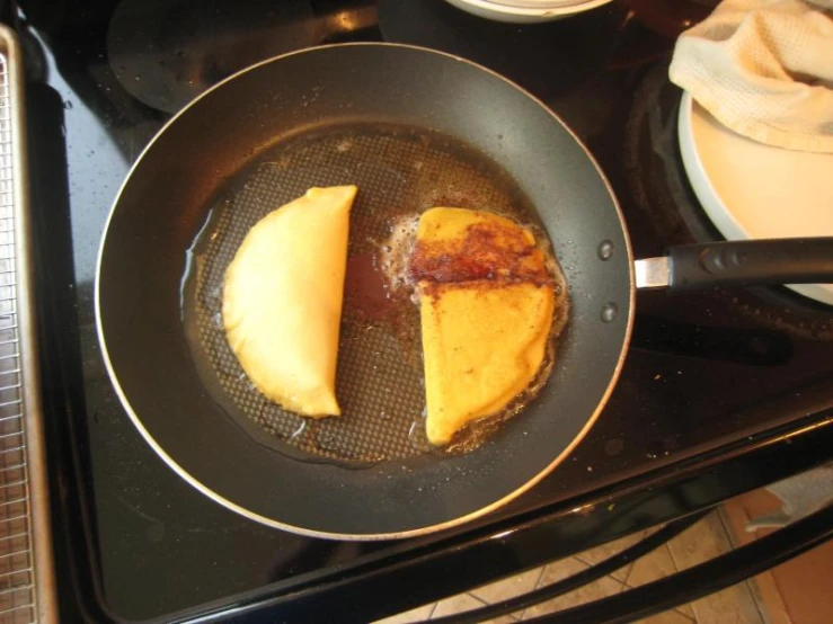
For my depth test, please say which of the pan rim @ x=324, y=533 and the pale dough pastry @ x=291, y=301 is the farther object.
the pale dough pastry
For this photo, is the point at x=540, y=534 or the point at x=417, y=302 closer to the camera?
the point at x=540, y=534
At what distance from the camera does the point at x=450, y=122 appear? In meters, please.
0.514 m
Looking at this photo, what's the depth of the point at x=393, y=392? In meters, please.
0.463 m
